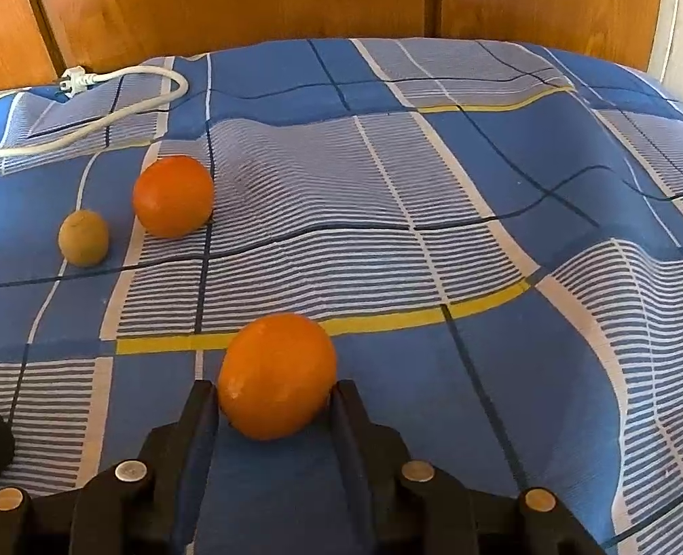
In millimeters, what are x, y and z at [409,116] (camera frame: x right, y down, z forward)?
(47, -104, 256)

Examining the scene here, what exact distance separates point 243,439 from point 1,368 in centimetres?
11.5

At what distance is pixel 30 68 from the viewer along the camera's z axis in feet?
0.992

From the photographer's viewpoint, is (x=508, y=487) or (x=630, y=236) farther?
(x=630, y=236)

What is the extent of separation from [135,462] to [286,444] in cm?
5.6

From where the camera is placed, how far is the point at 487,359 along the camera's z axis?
0.466 ft

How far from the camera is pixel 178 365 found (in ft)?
0.460

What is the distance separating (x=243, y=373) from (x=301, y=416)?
2.0cm

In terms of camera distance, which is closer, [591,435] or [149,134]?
[591,435]

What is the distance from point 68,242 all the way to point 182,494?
0.146 metres

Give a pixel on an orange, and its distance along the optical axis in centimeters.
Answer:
(279, 375), 10.6 centimeters

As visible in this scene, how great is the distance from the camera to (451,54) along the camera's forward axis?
0.334m

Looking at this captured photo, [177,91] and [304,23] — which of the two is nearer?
[177,91]

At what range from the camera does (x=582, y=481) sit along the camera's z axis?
108mm

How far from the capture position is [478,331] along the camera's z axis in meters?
0.150

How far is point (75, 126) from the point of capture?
0.824 ft

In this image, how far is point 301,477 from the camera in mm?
114

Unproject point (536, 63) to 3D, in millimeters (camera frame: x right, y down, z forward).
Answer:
(190, -196, 324)
